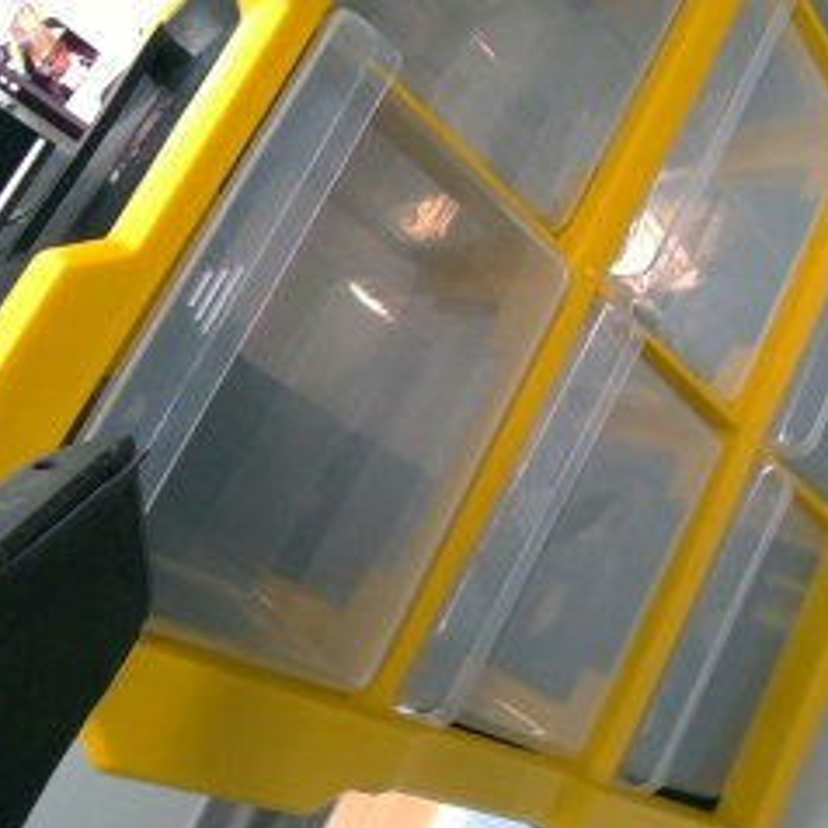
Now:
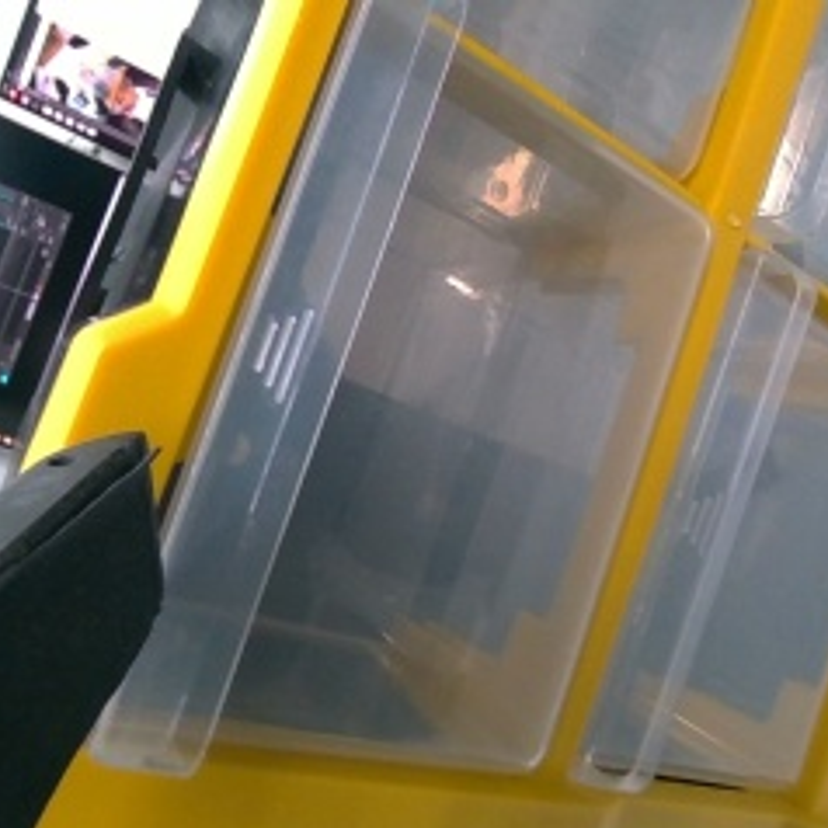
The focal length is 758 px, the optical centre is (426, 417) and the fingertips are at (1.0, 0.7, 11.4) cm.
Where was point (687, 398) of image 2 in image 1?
[530, 408]
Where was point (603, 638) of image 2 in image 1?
[432, 597]
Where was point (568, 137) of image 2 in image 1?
[471, 182]
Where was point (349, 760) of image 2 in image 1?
[207, 651]
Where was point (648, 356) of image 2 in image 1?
[503, 369]
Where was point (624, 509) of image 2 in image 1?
[464, 491]
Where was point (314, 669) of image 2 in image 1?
[190, 592]
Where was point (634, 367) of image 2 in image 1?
[491, 376]
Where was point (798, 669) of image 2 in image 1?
[598, 664]
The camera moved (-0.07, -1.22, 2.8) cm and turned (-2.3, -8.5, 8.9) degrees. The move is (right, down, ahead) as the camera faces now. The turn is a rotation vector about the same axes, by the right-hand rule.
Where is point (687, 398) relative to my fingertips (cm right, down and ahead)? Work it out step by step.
Match in image 1: (530, 408)
Lens distortion: small
Corrected for the turn = (530, 408) rotated by (2.3, 8.5, -8.9) degrees = (642, 351)
Disparity in y = 351 - 398 = -47 px
Pixels from centre = 351 - 417 = -66 px
Depth = (focal length · move down - pixels from centre · move ahead) / disparity = (758 · (-1.22) - (-66) · 2.8) / (-47) = (-924.76 - (-184.8)) / (-47) = -739.96 / (-47) = 15.7 cm
Right of the camera = (x - centre x) · depth / focal length = (687 - 426) · 15.7 / 758 = 5.4 cm
Down from the camera = (y - centre y) · depth / focal length = (398 - 417) · 15.7 / 758 = -0.4 cm
From the fingertips = (right, down, depth) - fingertips = (5.4, -0.4, 15.7) - (1.0, 0.7, 11.4) = (4.4, -1.1, 4.3) cm
Between the fingers? no
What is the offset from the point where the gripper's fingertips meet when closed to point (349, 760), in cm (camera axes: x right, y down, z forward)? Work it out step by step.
Match in image 1: (207, 651)
Lens distortion: small
Corrected for the turn = (207, 651) rotated by (2.3, 8.5, -8.9) degrees = (361, 633)
Disparity in y = 633 - 760 = -127 px
Pixels from centre = 633 - 417 = 216 px
Depth = (focal length · move down - pixels from centre · move ahead) / disparity = (758 · (-1.22) - 216 · 2.8) / (-127) = (-924.76 - 604.8) / (-127) = -1529.56 / (-127) = 12.0 cm
Right of the camera = (x - centre x) · depth / focal length = (349 - 426) · 12.0 / 758 = -1.2 cm
Down from the camera = (y - centre y) · depth / focal length = (760 - 417) · 12.0 / 758 = 5.4 cm
From the fingertips = (right, down, depth) - fingertips = (-1.2, 5.4, 12.0) - (1.0, 0.7, 11.4) = (-2.2, 4.7, 0.6) cm
Between the fingers? no
